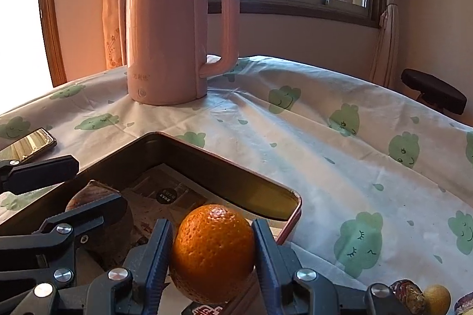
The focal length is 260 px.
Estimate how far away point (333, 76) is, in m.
0.334
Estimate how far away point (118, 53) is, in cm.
86.5
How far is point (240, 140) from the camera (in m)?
0.294
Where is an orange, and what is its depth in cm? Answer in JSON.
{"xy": [214, 243], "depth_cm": 9.4}
